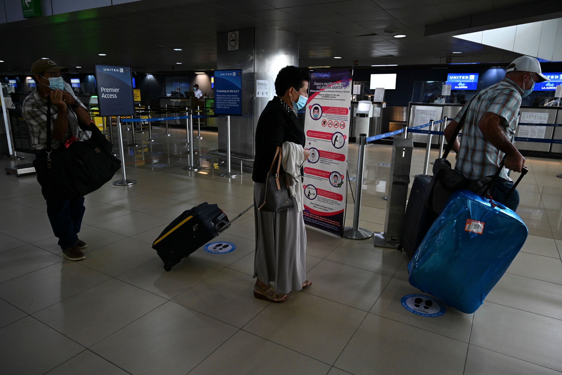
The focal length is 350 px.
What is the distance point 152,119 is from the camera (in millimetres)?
7020

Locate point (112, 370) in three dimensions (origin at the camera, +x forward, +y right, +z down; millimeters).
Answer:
(1916, -920, 1001)

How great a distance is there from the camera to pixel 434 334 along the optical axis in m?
2.27

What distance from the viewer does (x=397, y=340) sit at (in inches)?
86.8

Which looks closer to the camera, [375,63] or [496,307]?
[496,307]

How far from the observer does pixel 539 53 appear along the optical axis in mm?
9750

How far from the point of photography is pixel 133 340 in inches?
85.2

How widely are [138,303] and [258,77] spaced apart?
5.30 m

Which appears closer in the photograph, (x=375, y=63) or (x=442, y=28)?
(x=442, y=28)

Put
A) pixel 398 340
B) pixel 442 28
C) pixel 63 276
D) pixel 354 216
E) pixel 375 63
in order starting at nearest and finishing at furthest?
pixel 398 340, pixel 63 276, pixel 354 216, pixel 442 28, pixel 375 63

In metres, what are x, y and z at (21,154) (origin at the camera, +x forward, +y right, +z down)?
(8.27, -6.11, -0.77)

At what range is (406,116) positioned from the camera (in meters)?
13.6

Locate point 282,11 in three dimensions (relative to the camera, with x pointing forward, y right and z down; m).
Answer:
(5.59, 0.03, -2.80)

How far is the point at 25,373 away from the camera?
189 centimetres

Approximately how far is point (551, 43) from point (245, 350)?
1274cm

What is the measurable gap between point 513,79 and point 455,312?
170 centimetres

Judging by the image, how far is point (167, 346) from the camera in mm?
2115

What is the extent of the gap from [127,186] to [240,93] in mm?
2600

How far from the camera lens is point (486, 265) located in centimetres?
223

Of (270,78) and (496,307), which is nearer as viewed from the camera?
(496,307)

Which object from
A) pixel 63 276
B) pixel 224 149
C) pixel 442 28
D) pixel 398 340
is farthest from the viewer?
pixel 224 149

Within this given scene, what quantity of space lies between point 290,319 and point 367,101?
9.75 meters

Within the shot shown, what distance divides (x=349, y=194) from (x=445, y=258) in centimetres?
342
